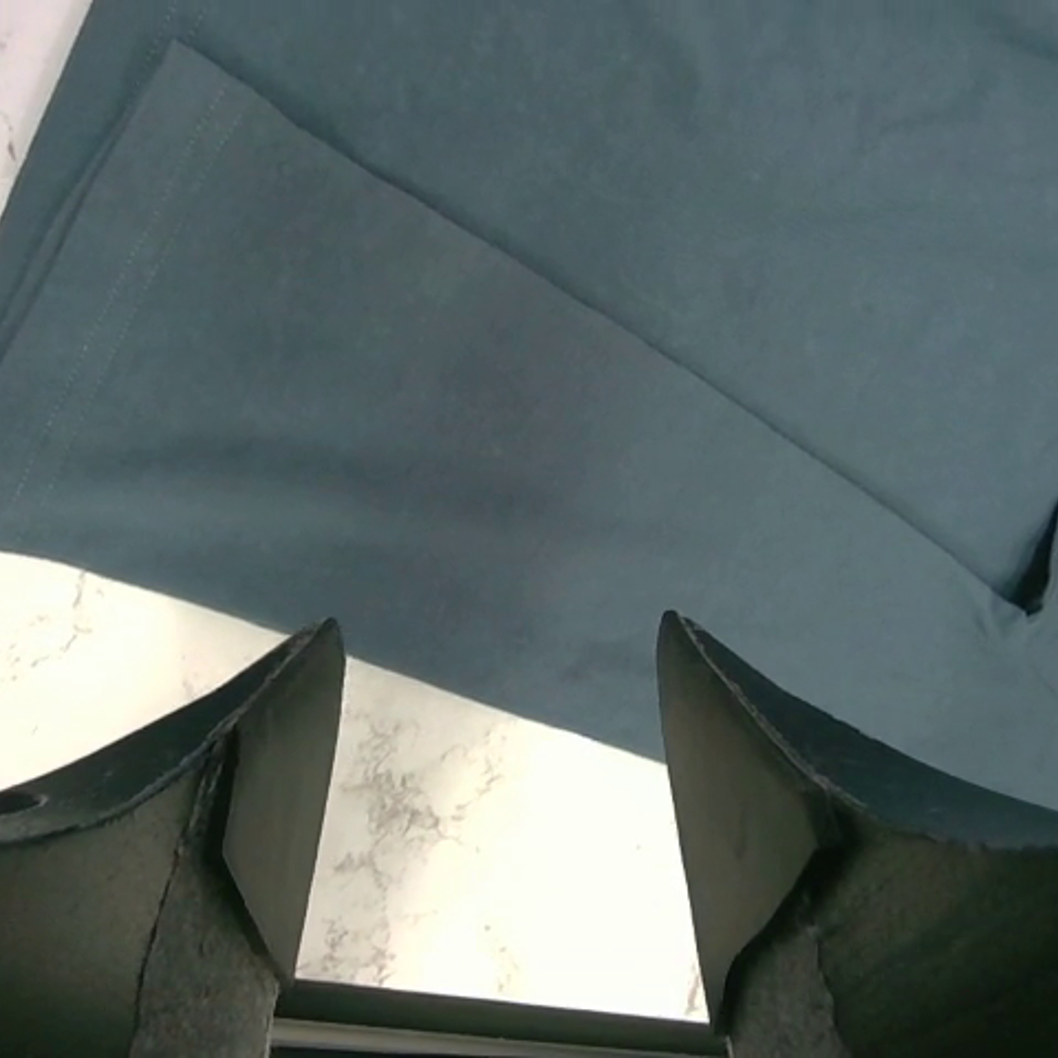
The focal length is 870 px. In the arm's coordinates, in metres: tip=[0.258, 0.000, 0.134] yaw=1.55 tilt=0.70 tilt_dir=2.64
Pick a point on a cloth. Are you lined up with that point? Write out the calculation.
Cloth: pixel (490, 336)
Going straight down, the gripper lands at: (352, 490)
Error right in the picture ≈ 0.044 m
Error up in the picture ≈ 0.044 m
Picture right, in the arm's axes = (cos(yaw), sin(yaw)) = (cos(1.55), sin(1.55)) = (0.021, 1.000)
Picture up, in the arm's axes = (-sin(yaw), cos(yaw)) = (-1.000, 0.021)
Move = error right · picture right + error up · picture up = 0.044 · (0.021, 1.000) + 0.044 · (-1.000, 0.021) = (-0.043, 0.045) m
Target = tip + move = (0.258, 0.000) + (-0.043, 0.045) = (0.215, 0.045) m
Length of the move = √((-0.043)² + 0.045²) = 0.062 m
Lined up (within 0.02 m)? 0.062 ≥ 0.02, so no
